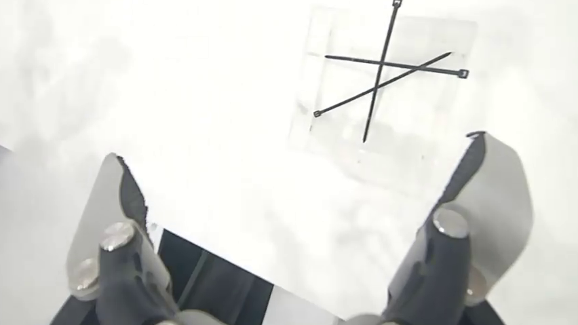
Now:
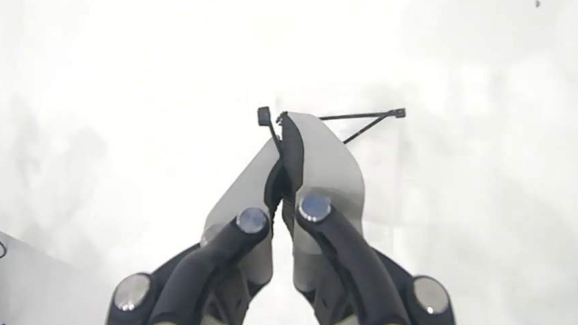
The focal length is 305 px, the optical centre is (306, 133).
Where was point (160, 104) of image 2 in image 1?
[198, 20]
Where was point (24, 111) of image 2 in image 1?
[38, 13]
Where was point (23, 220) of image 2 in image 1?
[20, 131]
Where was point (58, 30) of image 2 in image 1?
out of view
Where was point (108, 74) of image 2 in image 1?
out of view
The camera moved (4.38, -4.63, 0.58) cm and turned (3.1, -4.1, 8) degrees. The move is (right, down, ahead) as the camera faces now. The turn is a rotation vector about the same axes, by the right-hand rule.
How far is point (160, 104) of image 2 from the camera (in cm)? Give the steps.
Same point in image 1: (198, 20)
Lens distortion: small
Without the rotation = (198, 20) rotated by (-3.1, 4.1, -8) degrees = (211, 55)
Shift in x = 211 - 160 = 51 px
Pixels from centre = 211 - 306 = -95 px
Depth = (focal length * move right - pixels from centre * move ahead) / shift = (305 * 4.38 - (-95) * 0.58) / 51 = (1335.9 - (-55.1)) / 51 = 1391 / 51 = 27.3 cm
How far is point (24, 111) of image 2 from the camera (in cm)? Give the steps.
Same point in image 1: (38, 13)
Lens distortion: small
Without the rotation = (38, 13) rotated by (-3.1, 4.1, -8) degrees = (66, 72)
Shift in x = 66 - 24 = 42 px
Pixels from centre = 66 - 306 = -240 px
Depth = (focal length * move right - pixels from centre * move ahead) / shift = (305 * 4.38 - (-240) * 0.58) / 42 = (1335.9 - (-139.2)) / 42 = 1475.1 / 42 = 35.1 cm
